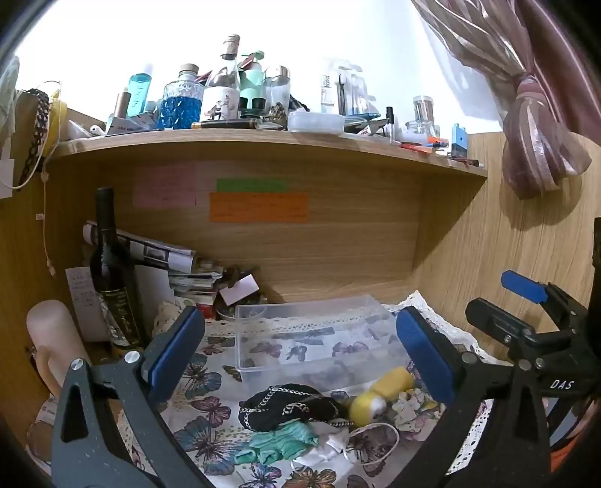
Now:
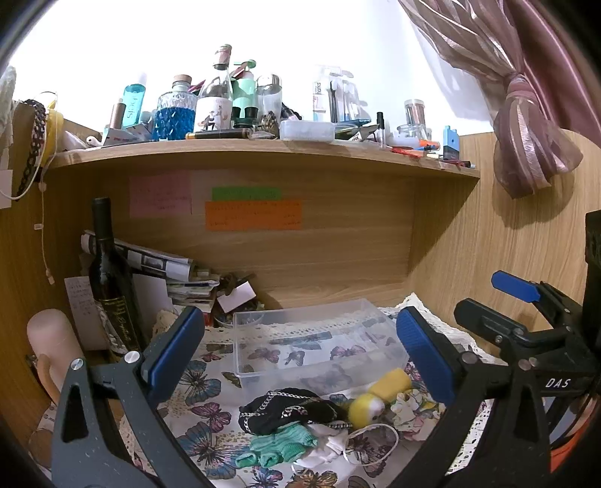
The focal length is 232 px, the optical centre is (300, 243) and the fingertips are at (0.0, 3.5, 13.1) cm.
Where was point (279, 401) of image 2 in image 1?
[280, 397]
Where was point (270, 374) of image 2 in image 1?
[272, 369]
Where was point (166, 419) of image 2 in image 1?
[166, 415]
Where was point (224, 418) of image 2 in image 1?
[223, 413]
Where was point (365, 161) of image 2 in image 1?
[373, 156]
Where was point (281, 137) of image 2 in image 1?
[289, 129]
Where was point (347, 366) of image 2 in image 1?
[349, 363]
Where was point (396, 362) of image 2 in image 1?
[399, 360]
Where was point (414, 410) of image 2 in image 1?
[416, 410]
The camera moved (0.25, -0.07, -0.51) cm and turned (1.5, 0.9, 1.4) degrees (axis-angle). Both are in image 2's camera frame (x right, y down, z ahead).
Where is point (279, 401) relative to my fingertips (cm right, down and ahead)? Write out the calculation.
Same point in image 1: (280, 397)
Lens distortion: too large to triangulate
Depth ~ 21.1 cm
Right of the camera ~ -2.4 cm
Down from the camera ~ 17.4 cm
Offset = (right, down, depth) - fingertips = (-2.4, 17.4, 21.1) - (0.0, 3.5, 13.1) = (-2.4, 13.9, 8.0) cm
Between the fingers? no
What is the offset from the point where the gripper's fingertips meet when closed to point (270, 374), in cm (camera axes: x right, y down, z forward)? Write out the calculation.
Same point in image 1: (272, 369)
Lens distortion: too large to triangulate
Depth ~ 24.3 cm
Right of the camera ~ -3.6 cm
Down from the camera ~ 15.7 cm
Offset = (right, down, depth) - fingertips = (-3.6, 15.7, 24.3) - (0.0, 3.5, 13.1) = (-3.6, 12.2, 11.2) cm
Between the fingers? no
